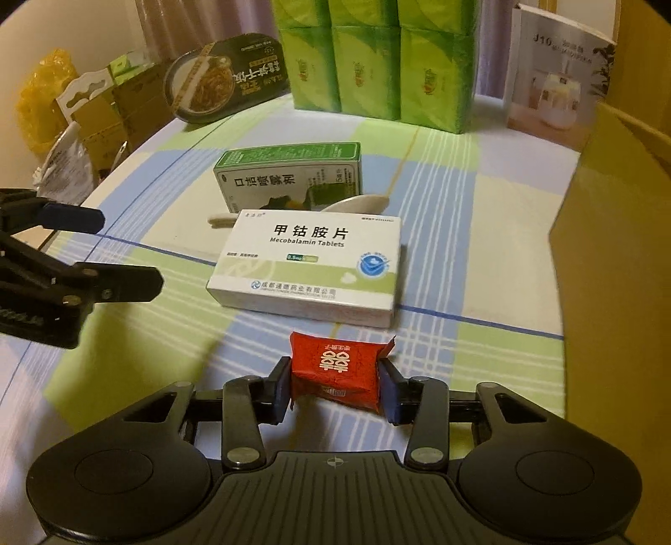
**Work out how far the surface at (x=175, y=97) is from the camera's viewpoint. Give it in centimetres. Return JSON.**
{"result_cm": 35.6}

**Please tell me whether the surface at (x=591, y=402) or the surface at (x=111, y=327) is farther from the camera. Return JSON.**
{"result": "surface at (x=111, y=327)"}

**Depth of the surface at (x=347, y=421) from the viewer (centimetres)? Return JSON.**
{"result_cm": 16.0}

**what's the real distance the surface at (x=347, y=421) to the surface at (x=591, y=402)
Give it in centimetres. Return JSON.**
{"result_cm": 13.5}

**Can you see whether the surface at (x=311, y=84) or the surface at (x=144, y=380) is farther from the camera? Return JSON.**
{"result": "surface at (x=311, y=84)"}

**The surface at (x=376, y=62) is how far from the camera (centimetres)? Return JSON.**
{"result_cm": 29.6}

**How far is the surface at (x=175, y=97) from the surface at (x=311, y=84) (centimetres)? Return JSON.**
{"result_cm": 20.3}

